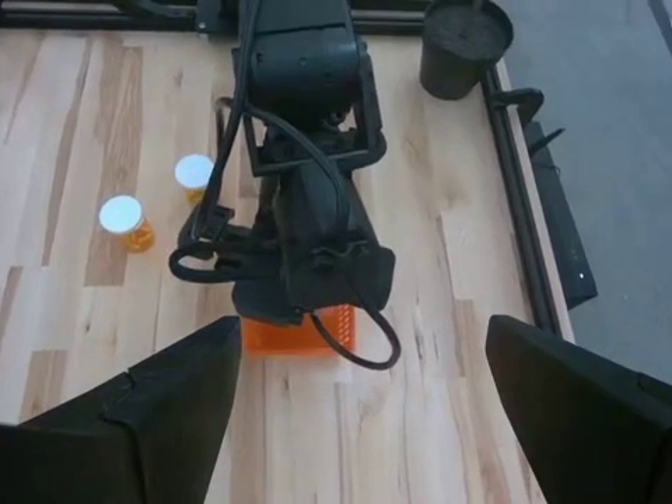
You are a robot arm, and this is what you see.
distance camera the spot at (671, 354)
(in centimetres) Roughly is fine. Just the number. 148
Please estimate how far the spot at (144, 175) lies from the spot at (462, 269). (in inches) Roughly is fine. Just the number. 17
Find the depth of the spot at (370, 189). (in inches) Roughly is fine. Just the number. 24
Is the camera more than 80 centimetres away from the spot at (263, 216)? no
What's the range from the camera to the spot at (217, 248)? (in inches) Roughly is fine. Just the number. 14
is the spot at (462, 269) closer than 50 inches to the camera yes
